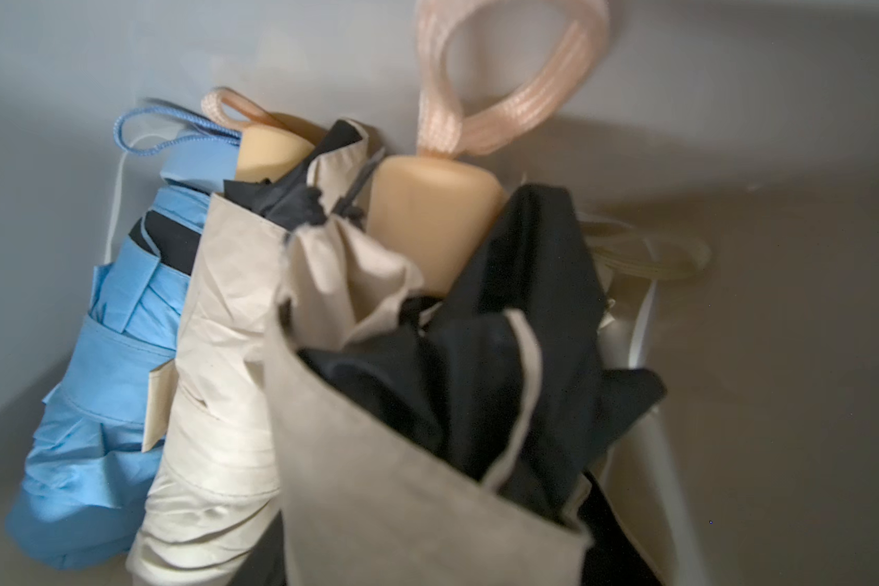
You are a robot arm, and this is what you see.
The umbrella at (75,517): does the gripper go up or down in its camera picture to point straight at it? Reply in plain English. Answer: The gripper should go down.
